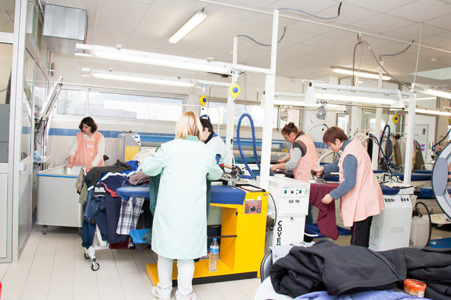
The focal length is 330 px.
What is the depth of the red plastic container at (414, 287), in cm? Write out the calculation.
Opposite edges: (403, 287), (426, 287)
Real span ~ 7.4 cm
Apparent span = 426 - 403 = 23 px
Distance = focal length * real span / apparent span = 330 * 7.4 / 23 = 106.2 cm
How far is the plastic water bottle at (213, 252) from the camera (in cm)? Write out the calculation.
Opposite edges: (215, 237), (212, 271)
Real span ~ 31.3 cm
Apparent span = sqrt((215 - 212)**2 + (271 - 237)**2) = 34 px
Distance = focal length * real span / apparent span = 330 * 31.3 / 34 = 303.8 cm
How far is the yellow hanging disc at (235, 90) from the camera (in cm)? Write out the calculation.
Opposite edges: (235, 83), (235, 98)
Real span ~ 15.2 cm
Apparent span = 98 - 83 = 15 px
Distance = focal length * real span / apparent span = 330 * 15.2 / 15 = 334.4 cm
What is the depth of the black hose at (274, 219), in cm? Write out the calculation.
Opposite edges: (270, 192), (269, 230)
Real span ~ 36.4 cm
Apparent span = sqrt((270 - 269)**2 + (230 - 192)**2) = 38 px
Distance = focal length * real span / apparent span = 330 * 36.4 / 38 = 316.1 cm
